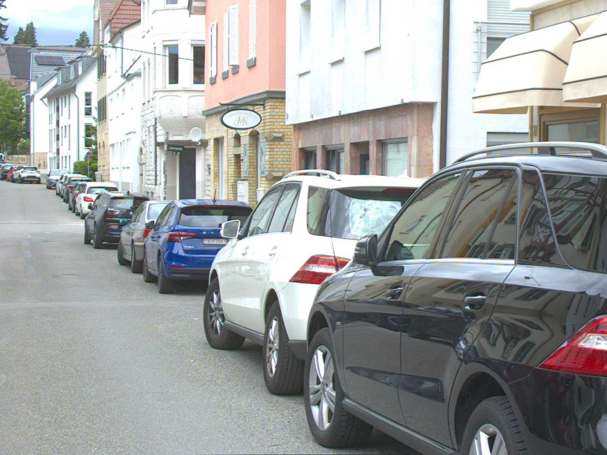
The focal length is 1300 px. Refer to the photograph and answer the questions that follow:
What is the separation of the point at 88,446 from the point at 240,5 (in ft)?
98.2

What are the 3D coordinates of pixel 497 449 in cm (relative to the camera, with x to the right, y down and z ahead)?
(79, 89, 526)

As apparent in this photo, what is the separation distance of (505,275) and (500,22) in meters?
14.7

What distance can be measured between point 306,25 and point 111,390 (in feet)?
58.6

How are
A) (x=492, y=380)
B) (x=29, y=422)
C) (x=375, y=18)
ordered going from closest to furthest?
(x=492, y=380) → (x=29, y=422) → (x=375, y=18)

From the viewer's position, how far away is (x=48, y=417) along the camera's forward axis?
29.6 ft

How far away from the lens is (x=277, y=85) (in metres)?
31.4

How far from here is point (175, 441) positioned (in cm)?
824

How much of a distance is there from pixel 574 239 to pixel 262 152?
95.5 feet

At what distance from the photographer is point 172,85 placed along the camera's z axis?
53.4 m

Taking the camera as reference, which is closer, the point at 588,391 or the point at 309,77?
the point at 588,391

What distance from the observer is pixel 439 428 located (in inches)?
232

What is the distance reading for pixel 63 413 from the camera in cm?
910

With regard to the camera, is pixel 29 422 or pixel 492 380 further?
pixel 29 422

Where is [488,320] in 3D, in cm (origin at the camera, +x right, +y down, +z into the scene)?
(75, 37, 525)

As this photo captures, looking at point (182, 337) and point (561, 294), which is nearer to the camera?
point (561, 294)

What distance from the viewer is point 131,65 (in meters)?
76.5

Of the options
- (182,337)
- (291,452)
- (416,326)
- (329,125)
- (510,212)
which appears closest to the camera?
(510,212)

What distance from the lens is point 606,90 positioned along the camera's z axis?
37.2 feet

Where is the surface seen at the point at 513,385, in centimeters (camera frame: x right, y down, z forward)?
(79, 59, 491)

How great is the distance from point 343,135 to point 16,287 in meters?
7.14

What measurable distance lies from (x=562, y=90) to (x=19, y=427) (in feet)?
21.5

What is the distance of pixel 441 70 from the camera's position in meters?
19.5
